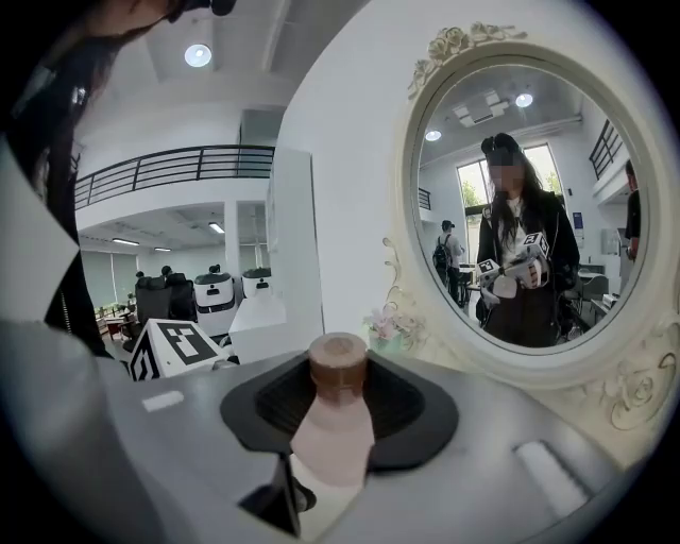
Between the point at (473, 267) and the brown cap at pixel (339, 368), the one that lies farther from the camera is the point at (473, 267).
The vector from the brown cap at pixel (339, 368) to the point at (457, 354) has a length of 0.303 meters.
Relative to the camera, the point at (289, 346) sits at a depth of 0.972 meters.
Comparing the point at (456, 254) with the point at (271, 146), the nearer to the camera is the point at (456, 254).
